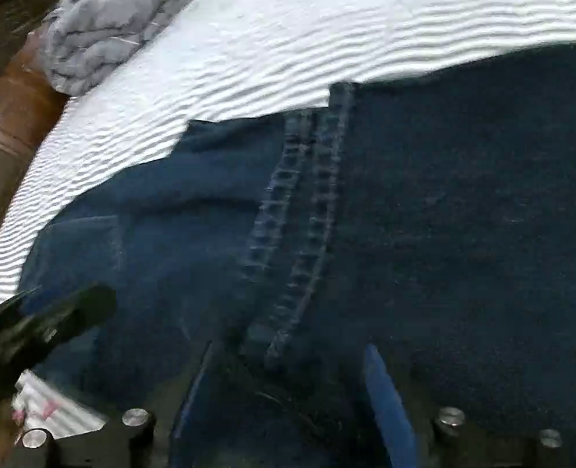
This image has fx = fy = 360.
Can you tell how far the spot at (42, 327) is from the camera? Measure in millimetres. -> 133 mm
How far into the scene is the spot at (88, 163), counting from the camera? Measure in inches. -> 21.8 in
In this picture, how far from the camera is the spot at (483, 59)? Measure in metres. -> 0.192 m
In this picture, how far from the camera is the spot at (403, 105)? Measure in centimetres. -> 19.8 cm
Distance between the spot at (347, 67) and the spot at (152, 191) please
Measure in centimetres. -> 19.6 cm
